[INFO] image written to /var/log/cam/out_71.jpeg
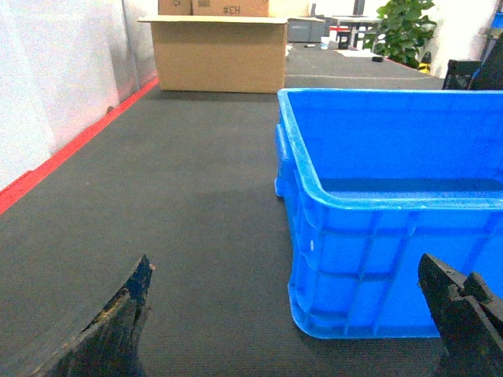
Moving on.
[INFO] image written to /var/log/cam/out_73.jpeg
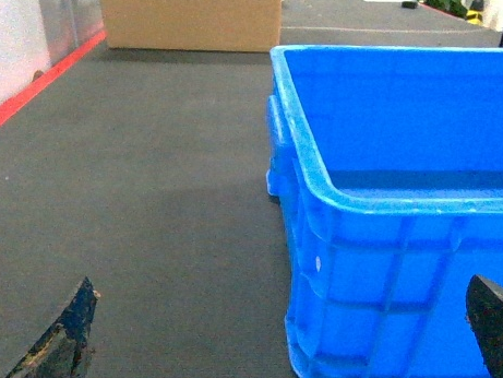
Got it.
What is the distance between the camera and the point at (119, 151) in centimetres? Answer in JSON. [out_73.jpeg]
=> {"result_cm": 67.1}
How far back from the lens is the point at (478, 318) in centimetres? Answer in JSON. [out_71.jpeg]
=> {"result_cm": 7.7}
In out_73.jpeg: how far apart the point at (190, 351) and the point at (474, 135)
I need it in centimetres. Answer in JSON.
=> {"result_cm": 44.8}
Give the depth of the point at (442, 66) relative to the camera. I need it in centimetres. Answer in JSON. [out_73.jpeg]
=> {"result_cm": 52.4}
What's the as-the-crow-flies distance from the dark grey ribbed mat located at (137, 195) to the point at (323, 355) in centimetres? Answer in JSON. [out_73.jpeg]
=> {"result_cm": 33.2}
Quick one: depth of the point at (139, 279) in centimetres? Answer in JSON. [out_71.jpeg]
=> {"result_cm": 9.2}
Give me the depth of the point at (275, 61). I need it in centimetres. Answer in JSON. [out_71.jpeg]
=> {"result_cm": 111.9}
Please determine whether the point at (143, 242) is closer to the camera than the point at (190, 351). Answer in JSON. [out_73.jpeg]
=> {"result": false}
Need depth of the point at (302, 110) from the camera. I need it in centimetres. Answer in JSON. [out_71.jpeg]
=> {"result_cm": 52.1}
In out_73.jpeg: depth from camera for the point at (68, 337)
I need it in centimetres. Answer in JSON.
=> {"result_cm": 8.3}
